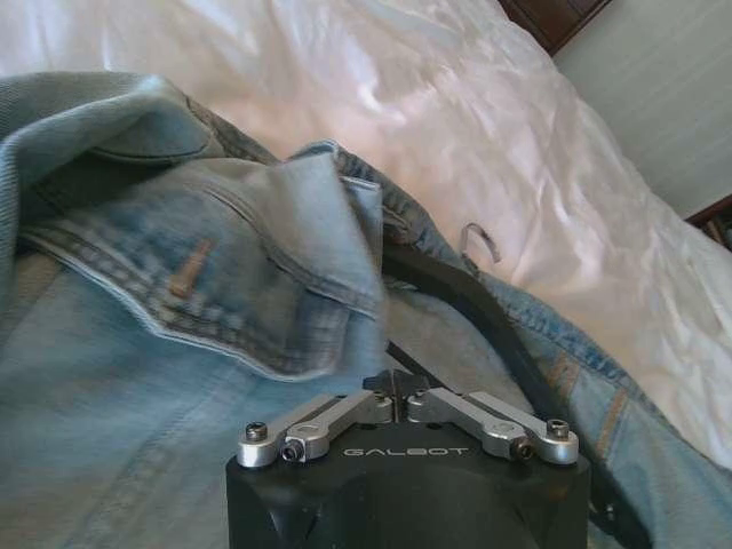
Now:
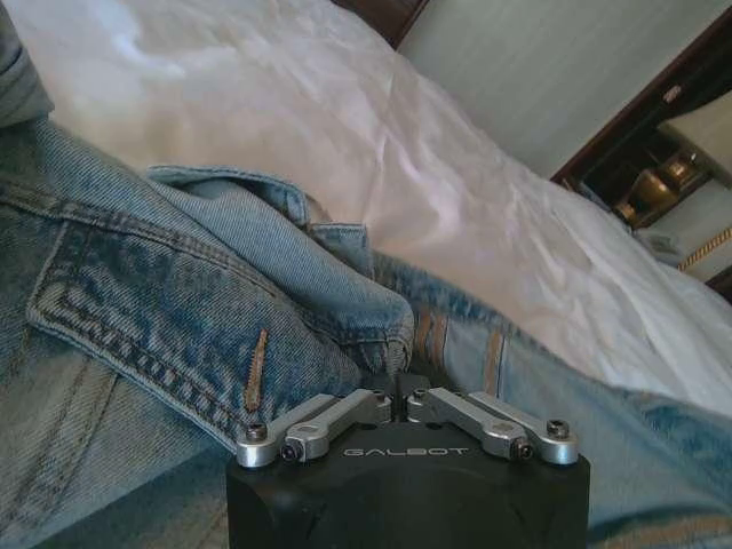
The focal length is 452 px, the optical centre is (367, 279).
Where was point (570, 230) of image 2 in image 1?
[704, 287]
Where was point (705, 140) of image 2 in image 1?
out of view
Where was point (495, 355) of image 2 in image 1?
[617, 410]
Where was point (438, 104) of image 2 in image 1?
[593, 134]
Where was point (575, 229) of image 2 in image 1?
[711, 287]
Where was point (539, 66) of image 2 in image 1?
[712, 90]
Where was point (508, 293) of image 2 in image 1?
[631, 348]
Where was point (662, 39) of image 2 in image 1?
out of view
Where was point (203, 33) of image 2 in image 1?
[414, 75]
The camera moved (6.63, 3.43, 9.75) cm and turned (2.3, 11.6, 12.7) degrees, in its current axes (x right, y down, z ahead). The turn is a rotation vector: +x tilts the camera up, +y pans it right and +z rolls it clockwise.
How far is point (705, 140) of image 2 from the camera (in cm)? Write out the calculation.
Match in image 1: out of view, so can't triangulate
Estimated depth ≈ 194.5 cm
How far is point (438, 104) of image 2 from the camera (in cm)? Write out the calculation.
Match in image 1: (593, 134)
Lens distortion: small
Without the rotation = (593, 134) rotated by (-2.3, -11.6, -12.7) degrees = (455, 130)
Disparity in y = 130 - 104 = 26 px
Pixels from centre = 130 - 279 = -149 px
Depth = (focal length · move down - pixels from centre · move ahead) / disparity = (452 · 3.43 - (-149) · 9.75) / 26 = (1550.36 - (-1452.75)) / 26 = 3003.11 / 26 = 115.5 cm
